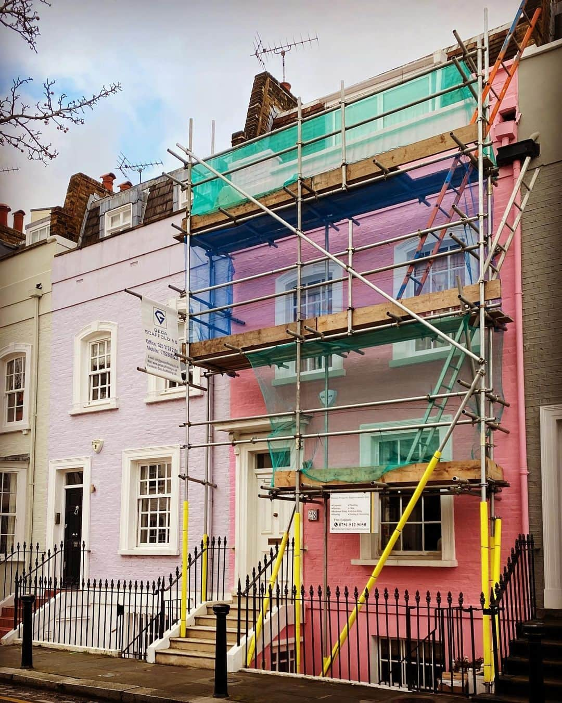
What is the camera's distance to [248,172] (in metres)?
14.2

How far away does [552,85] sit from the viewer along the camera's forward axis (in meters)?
12.5

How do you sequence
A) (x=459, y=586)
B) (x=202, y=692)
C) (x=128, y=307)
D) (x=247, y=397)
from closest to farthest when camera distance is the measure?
(x=202, y=692) → (x=459, y=586) → (x=247, y=397) → (x=128, y=307)

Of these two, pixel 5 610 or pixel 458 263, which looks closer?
pixel 458 263

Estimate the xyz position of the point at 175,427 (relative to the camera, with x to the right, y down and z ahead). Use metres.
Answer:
(-2.06, 1.48, 16.09)

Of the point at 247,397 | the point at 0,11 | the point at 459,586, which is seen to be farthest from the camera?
the point at 247,397

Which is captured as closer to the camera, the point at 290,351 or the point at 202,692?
the point at 202,692

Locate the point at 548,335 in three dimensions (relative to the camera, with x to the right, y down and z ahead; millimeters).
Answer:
(3799, -225, 11766)

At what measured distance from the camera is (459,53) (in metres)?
14.1

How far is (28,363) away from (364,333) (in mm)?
10474

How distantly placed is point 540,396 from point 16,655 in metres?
9.32

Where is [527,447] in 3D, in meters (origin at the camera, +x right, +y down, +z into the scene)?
(3.47, 1.34, 11.64)

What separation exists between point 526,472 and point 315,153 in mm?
6033

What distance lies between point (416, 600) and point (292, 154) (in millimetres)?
7521

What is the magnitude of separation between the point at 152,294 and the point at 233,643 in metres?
7.65

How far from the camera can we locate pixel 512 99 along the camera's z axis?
1292cm

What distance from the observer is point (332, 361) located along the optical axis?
13.5 meters

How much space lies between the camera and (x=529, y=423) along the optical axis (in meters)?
11.7

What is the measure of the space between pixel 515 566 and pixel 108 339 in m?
10.5

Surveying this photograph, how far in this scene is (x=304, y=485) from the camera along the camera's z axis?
12.1m

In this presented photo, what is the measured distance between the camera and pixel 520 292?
12141mm

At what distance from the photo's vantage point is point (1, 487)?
18.8 metres

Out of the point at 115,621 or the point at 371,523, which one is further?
the point at 115,621
